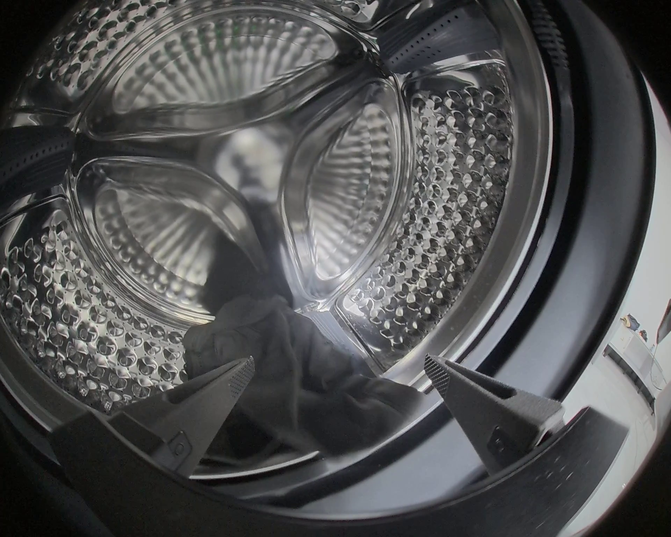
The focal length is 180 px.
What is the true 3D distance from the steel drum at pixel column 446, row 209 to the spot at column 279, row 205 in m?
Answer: Around 0.226 metres
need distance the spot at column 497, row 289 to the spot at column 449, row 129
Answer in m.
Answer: Around 0.221 metres
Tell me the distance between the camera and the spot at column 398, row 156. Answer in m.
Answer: Around 0.276 metres
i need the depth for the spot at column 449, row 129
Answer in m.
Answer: Around 0.179 metres
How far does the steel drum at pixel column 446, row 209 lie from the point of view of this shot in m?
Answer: Around 0.223 metres
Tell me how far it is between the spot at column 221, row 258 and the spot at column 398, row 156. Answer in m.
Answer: Around 0.325 metres
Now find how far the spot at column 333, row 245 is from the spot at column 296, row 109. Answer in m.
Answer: Around 0.205 metres
